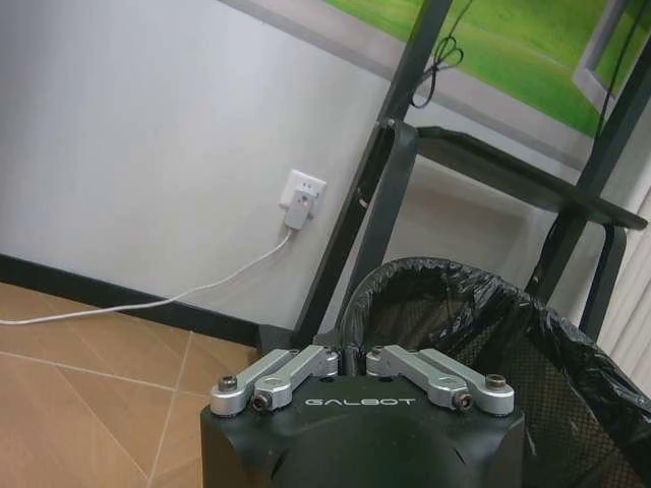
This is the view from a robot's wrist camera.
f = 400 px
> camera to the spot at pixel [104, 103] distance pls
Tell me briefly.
Estimated at 779 mm.
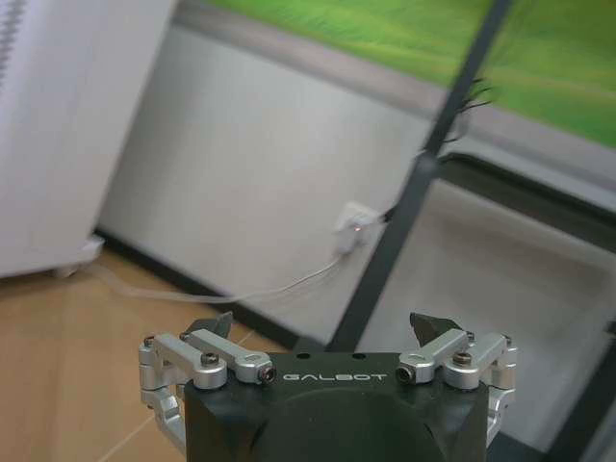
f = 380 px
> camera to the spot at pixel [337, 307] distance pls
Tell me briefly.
Estimated at 976 mm.
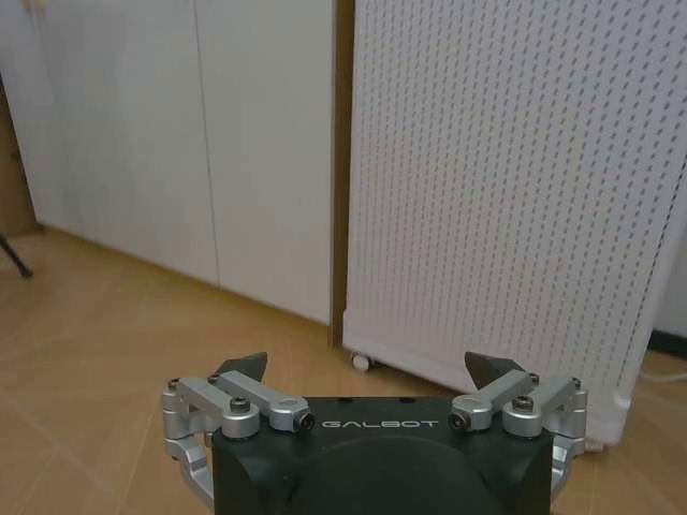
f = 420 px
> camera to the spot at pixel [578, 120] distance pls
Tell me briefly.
Estimated at 590 mm.
